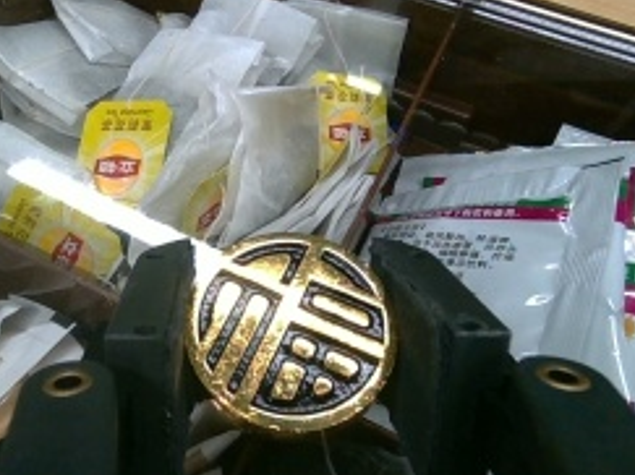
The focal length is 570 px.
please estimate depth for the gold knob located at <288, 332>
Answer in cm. 8.4 cm
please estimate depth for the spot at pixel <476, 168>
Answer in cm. 18.4 cm
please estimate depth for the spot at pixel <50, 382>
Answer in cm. 6.3 cm
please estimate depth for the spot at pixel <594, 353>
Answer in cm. 13.0 cm
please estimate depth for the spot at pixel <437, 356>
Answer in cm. 7.4 cm
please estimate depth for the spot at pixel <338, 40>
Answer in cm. 18.1 cm
